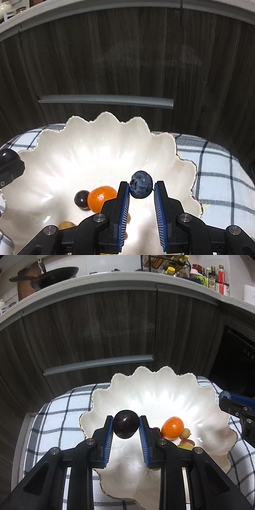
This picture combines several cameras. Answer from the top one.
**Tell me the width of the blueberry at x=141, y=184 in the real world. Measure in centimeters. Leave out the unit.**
1.7

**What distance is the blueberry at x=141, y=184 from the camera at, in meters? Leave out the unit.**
0.115

